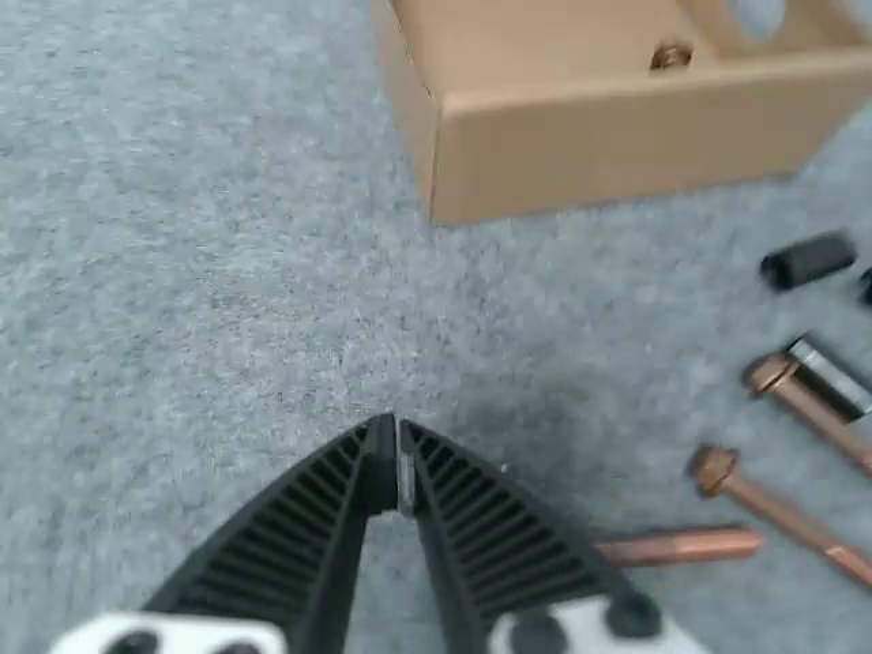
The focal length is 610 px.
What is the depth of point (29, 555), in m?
0.195
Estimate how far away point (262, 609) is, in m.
0.078
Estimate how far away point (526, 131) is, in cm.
23.1
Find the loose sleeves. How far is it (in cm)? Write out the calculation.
Pixel: (807, 262)
Edges: (800, 242), (814, 280)
Size in pixels = sqrt((814 - 800)**2 + (280 - 242)**2) = 40 px
Real size ~ 1.7 cm
Depth = focal length * real size / size in pixels = 610 * 1.7 / 40 = 25.9 cm
